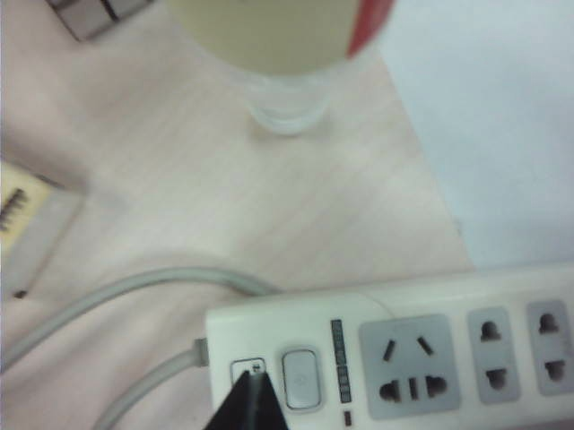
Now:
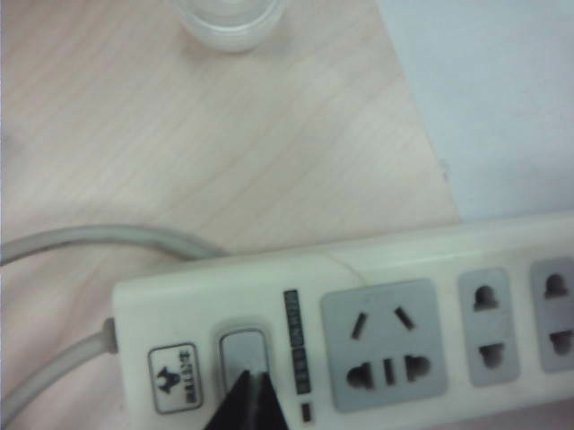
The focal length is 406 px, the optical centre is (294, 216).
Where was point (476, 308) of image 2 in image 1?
[483, 339]
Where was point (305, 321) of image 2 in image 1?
[347, 345]
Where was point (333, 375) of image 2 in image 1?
[368, 389]
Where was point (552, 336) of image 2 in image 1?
[546, 365]
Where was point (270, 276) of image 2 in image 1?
[320, 309]
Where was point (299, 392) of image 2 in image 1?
[342, 401]
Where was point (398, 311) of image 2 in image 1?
[420, 339]
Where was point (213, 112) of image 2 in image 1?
[272, 180]
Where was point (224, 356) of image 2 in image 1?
[285, 370]
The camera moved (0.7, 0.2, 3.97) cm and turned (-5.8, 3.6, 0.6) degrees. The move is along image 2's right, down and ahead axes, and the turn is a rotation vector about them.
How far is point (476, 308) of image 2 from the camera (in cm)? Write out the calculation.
In image 1: (483, 339)
Lens distortion: small
Without the rotation = (483, 339) rotated by (5.8, -3.6, -0.6) degrees = (450, 291)
Disparity in x = 450 - 476 = -26 px
Pixels from centre = 450 - 294 = 156 px
Depth = (focal length * move right - pixels from centre * move ahead) / disparity = (406 * 0.7 - 156 * 3.97) / (-26) = (284.2 - 619.32) / (-26) = -335.12 / (-26) = 12.9 cm
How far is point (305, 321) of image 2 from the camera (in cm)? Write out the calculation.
In image 1: (347, 345)
Lens distortion: small
Without the rotation = (347, 345) rotated by (5.8, -3.6, -0.6) degrees = (321, 300)
Disparity in y = 300 - 321 = -21 px
Pixels from centre = 300 - 216 = 84 px
Depth = (focal length * move down - pixels from centre * move ahead) / disparity = (406 * 0.2 - 84 * 3.97) / (-21) = (81.2 - 333.48) / (-21) = -252.28 / (-21) = 12.0 cm
